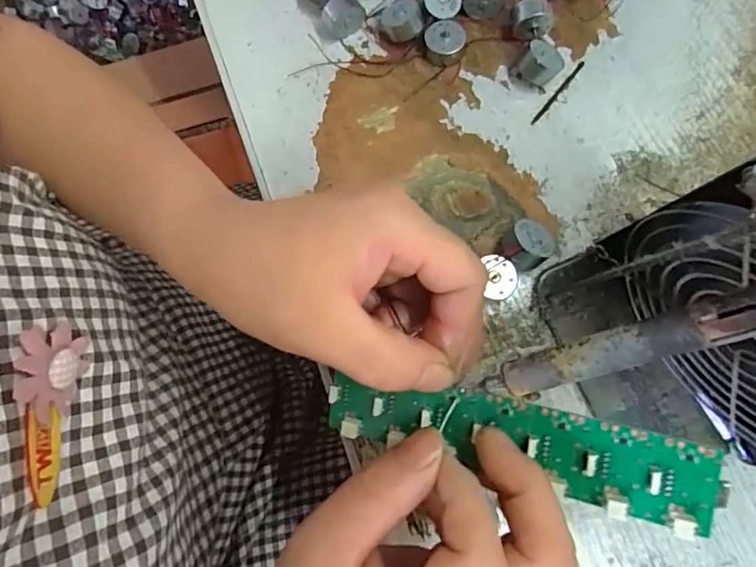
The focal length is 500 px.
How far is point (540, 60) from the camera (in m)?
0.28
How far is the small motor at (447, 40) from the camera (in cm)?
29.6
